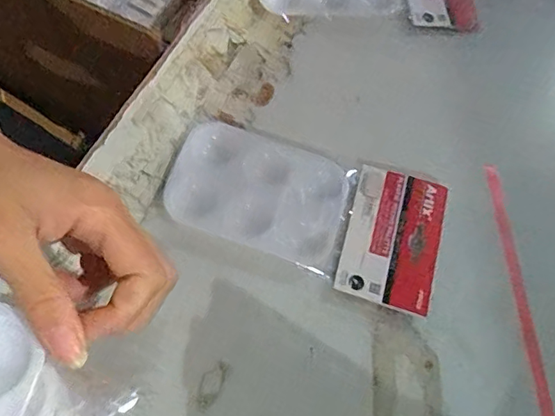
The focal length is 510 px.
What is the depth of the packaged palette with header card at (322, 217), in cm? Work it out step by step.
Opposite edges: (166, 177), (438, 253)
Physical size ≈ 20.2 cm
Apparent size = √((438 − 166)² + (253 − 177)²) = 282 px
Distance from the camera = focal length × physical size / apparent size = 510 × 20.2 / 282 = 36.5 cm
